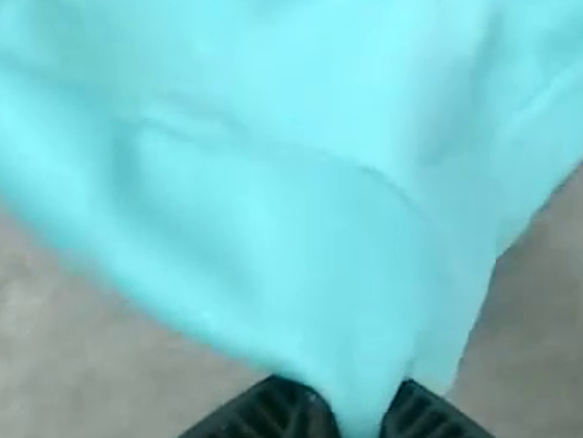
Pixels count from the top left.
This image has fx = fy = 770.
Depth to pixel (206, 399), please. (Unit: inches)
Answer: 9.4 inches
From the camera's point of view, which is nearer: pixel (180, 53) or pixel (570, 228)?
Answer: Pixel (180, 53)
What's the depth to pixel (228, 396) in inches?
Answer: 9.4 inches
what's the real distance pixel (228, 396) to pixel (570, 228)
(Unit: inches)
Answer: 4.8 inches
